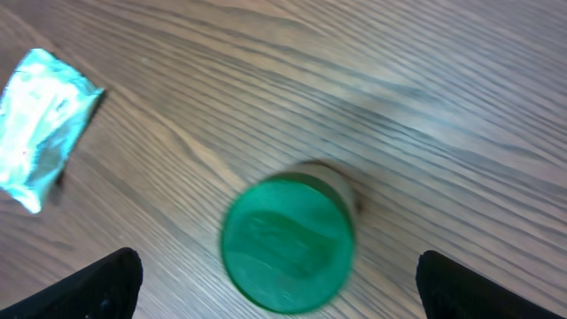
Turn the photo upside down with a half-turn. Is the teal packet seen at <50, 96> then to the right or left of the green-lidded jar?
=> Right.
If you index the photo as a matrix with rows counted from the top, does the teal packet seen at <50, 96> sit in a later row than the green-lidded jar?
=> No.
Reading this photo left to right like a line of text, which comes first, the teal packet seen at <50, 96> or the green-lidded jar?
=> The teal packet.
